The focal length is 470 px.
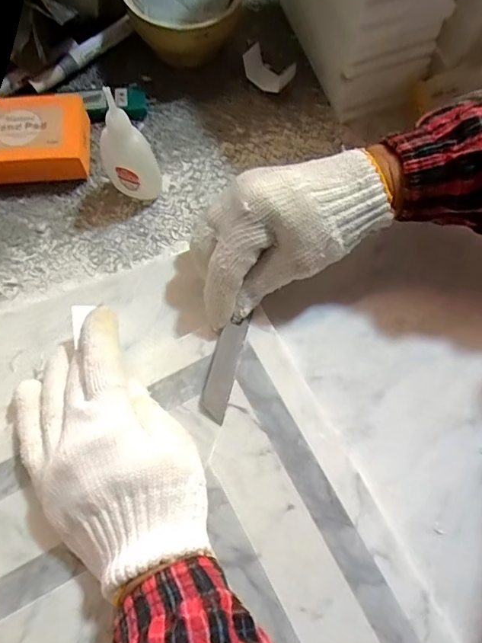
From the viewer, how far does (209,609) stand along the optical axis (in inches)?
8.47

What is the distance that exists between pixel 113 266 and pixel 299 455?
195 millimetres

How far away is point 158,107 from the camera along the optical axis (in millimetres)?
409

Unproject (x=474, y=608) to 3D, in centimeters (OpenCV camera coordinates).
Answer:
(14.0, 17.2, 28.7)

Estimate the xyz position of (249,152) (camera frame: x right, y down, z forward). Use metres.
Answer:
(0.007, -0.142, 0.395)

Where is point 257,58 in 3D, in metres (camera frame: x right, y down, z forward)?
(0.015, -0.238, 0.425)

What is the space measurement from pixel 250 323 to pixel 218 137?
17.9cm

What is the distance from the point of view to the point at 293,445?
0.992ft

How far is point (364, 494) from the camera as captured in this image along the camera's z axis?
297 millimetres

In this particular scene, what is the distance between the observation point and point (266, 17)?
462 millimetres

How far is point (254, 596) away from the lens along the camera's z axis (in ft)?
0.91

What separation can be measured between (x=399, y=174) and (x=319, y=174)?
0.05m

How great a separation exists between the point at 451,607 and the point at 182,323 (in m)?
0.24

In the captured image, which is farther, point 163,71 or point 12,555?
point 163,71

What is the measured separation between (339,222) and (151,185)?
153 mm

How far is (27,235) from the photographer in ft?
1.20

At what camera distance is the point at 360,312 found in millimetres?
339

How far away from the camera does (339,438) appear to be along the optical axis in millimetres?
313

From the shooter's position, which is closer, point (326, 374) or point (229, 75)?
point (326, 374)

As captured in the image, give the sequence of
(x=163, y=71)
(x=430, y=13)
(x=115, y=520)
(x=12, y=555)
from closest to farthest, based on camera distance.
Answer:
(x=115, y=520) → (x=12, y=555) → (x=430, y=13) → (x=163, y=71)

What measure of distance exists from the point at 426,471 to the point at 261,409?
115mm

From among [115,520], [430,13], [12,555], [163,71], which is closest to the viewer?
[115,520]

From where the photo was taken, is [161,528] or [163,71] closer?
[161,528]
